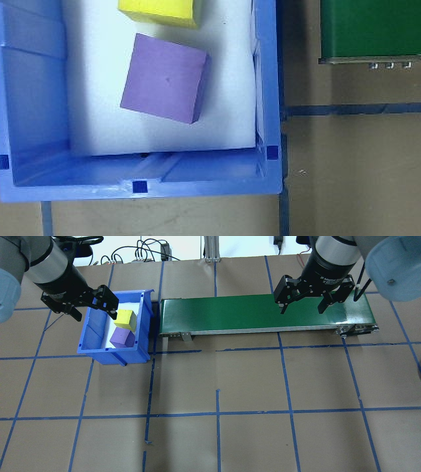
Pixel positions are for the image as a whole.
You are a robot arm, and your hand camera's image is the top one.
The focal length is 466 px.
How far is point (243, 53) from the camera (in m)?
0.43
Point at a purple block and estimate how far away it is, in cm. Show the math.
Pixel: (164, 78)
Edge pixels: (129, 70), (202, 88)
Size in pixels = sqrt((202 - 129)**2 + (88 - 70)**2) = 75 px
Physical size ~ 5.9 cm
Depth = focal length * physical size / size in pixels = 466 * 5.9 / 75 = 36.7 cm
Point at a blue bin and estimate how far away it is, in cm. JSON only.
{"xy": [24, 96], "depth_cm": 35.2}
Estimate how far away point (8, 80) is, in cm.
33.1
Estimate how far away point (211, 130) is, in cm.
43.2
